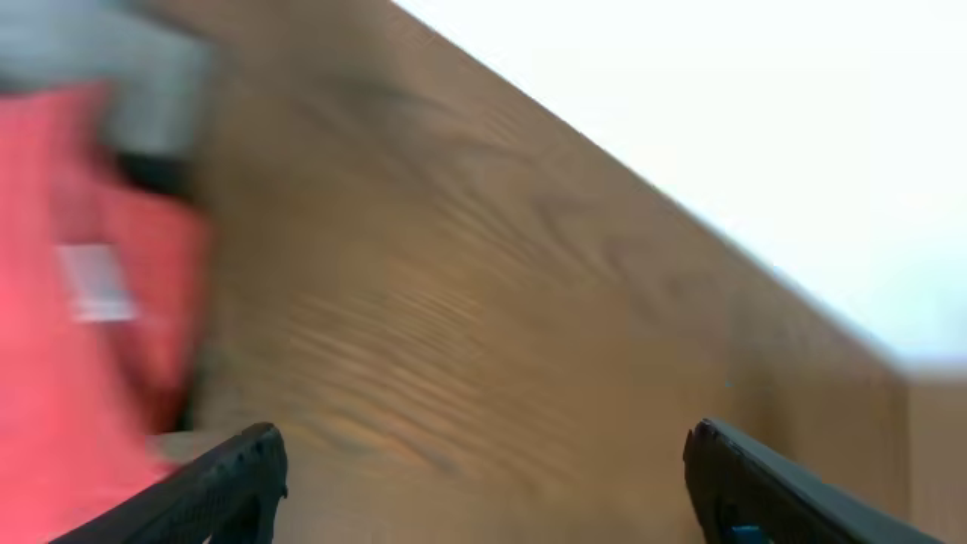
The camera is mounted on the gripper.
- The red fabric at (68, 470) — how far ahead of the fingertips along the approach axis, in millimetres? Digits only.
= 65
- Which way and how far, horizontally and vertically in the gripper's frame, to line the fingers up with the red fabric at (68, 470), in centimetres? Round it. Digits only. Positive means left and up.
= (+16, -8)
